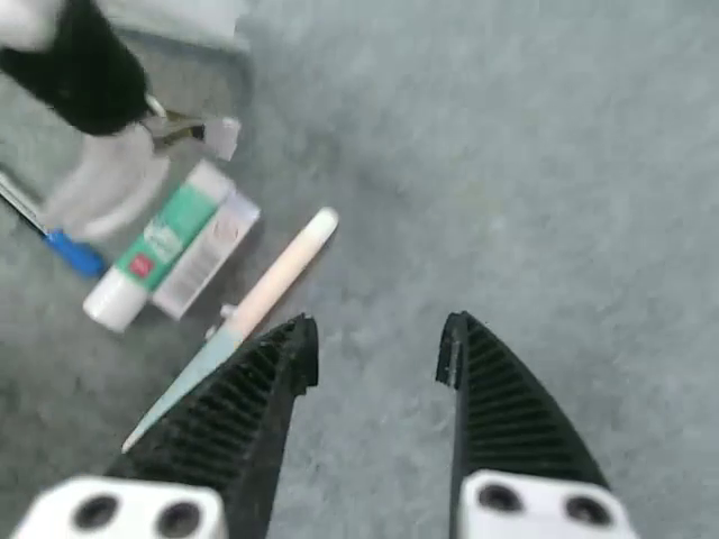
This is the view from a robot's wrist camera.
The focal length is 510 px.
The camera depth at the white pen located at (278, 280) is 9 in.
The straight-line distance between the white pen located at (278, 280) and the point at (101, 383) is 3 in.
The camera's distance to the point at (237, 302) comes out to 9 in.
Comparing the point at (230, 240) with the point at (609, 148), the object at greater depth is the point at (609, 148).
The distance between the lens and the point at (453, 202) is 10 in.
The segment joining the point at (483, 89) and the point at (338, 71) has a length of 3 in.
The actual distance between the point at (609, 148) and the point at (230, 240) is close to 8 in.
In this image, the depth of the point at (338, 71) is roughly 10 in.
